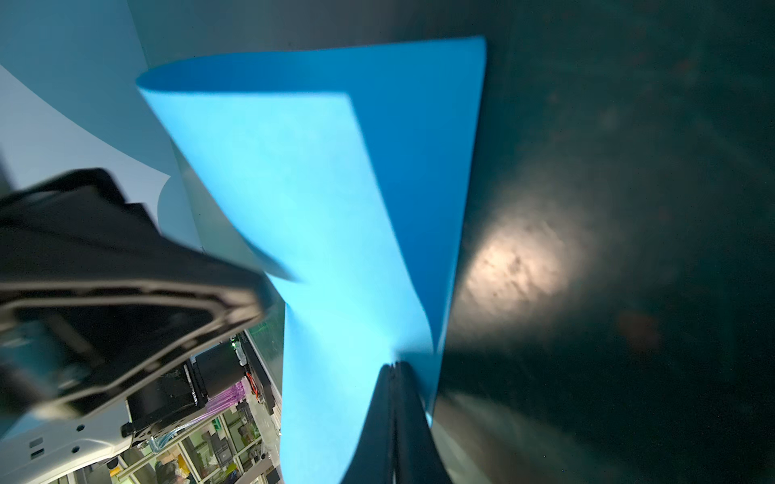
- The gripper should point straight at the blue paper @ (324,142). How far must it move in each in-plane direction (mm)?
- 12 millimeters left, 77 millimeters up
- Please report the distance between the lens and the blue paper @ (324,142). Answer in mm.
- Around 54 millimeters
